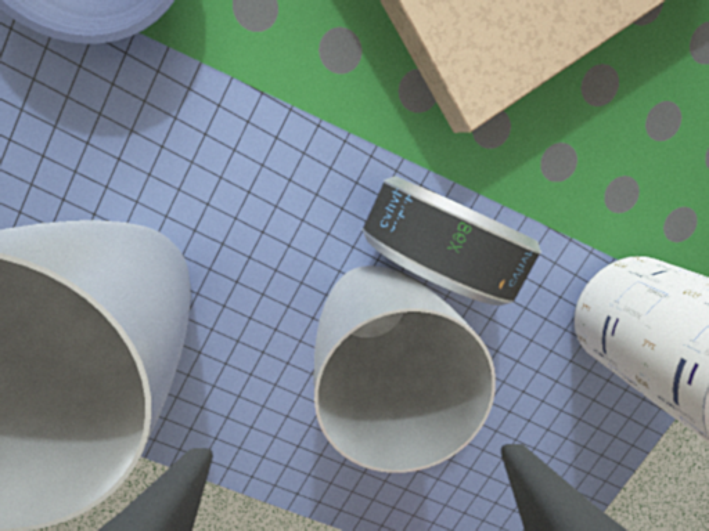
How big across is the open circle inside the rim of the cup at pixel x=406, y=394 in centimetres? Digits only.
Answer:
7.0
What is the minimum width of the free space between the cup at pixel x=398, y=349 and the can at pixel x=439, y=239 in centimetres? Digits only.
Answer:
0.5
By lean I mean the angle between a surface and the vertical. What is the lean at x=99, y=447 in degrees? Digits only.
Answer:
4
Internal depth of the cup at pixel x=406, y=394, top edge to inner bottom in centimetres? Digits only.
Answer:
10.5
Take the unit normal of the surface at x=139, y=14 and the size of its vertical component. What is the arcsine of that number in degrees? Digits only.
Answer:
42
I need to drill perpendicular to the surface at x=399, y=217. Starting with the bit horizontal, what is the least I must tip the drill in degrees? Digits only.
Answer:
35
